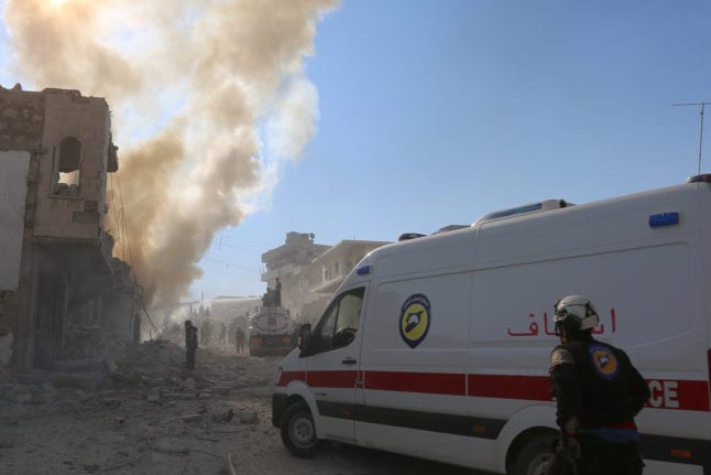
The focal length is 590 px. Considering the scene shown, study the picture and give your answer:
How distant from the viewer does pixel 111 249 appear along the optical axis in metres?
17.0

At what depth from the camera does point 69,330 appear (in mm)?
18144

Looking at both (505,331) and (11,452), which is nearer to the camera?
(505,331)

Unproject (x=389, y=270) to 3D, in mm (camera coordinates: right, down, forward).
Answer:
(324, 349, 6132)

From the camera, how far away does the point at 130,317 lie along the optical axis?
30.5 m

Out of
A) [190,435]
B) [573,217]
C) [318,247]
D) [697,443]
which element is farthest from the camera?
[318,247]

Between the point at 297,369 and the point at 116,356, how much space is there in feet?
48.5

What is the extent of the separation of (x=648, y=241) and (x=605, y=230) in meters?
0.32

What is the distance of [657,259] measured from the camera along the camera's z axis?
4.19m

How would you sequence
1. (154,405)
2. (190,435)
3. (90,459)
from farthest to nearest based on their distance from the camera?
(154,405), (190,435), (90,459)

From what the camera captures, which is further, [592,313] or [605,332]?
[605,332]

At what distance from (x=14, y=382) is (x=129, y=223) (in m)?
19.1

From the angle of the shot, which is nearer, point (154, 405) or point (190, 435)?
point (190, 435)

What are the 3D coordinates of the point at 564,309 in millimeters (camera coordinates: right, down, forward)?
(1082, 381, 3196)

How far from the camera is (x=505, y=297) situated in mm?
4981

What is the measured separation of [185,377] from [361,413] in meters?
10.2

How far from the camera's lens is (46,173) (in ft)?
38.8

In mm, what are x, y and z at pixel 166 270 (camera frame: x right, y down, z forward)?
(-11348, 2003, 34325)

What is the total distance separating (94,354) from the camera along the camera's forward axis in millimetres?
18854

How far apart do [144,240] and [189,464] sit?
1033 inches

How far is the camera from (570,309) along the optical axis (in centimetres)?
316

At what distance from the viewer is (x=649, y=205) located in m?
4.34

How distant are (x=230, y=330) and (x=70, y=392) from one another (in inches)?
1468
